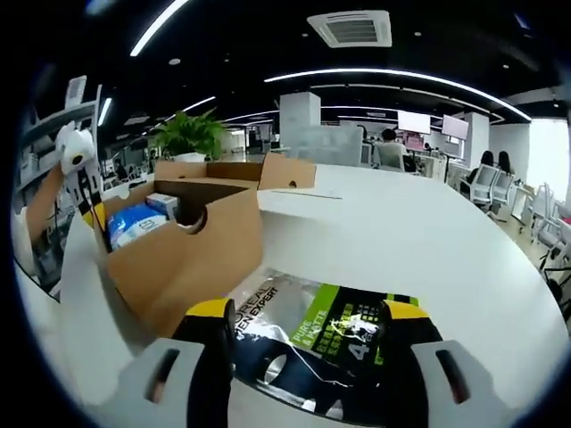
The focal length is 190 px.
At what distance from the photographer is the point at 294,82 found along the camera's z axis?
12.834 ft

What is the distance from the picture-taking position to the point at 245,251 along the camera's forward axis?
180 millimetres

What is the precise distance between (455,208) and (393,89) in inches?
196.40

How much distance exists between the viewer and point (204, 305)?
8.8 centimetres

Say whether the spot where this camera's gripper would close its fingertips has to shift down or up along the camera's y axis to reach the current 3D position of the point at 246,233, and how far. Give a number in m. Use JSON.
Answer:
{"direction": "up", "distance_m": 0.040}

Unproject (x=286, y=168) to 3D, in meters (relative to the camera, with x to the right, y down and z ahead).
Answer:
(-0.018, -0.058, 0.219)

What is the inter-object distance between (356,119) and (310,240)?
561.4 cm

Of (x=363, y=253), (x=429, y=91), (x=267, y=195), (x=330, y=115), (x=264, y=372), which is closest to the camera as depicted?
(x=264, y=372)

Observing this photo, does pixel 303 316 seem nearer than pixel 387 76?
Yes

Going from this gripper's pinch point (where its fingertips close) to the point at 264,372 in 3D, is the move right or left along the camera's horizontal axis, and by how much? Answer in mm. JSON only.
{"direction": "left", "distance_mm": 35}

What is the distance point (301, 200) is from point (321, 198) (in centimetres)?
5.1

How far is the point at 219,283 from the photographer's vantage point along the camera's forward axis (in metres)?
0.150

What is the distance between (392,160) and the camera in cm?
212.7

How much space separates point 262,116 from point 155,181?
17.763ft

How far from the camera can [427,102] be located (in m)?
3.611

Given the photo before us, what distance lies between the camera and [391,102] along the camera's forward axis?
13.753ft

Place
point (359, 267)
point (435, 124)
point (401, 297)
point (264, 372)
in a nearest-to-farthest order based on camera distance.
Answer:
point (264, 372)
point (401, 297)
point (359, 267)
point (435, 124)

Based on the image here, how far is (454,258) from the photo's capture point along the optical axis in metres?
0.198

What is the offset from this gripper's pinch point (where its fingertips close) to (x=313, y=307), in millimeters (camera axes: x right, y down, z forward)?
(-1, 19, 16)

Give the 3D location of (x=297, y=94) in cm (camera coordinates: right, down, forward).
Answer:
(-11.4, -352.3, 451.8)

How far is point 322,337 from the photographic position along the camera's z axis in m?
0.116

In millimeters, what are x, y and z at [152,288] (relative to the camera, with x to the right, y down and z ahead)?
(-99, 47, 88)

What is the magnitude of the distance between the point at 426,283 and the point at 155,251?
0.810 ft

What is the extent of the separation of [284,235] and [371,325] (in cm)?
18.0

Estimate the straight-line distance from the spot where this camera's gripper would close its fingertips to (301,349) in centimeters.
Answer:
4.3

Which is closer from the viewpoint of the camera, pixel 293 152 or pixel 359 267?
pixel 359 267

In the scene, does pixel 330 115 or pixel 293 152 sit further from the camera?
pixel 330 115
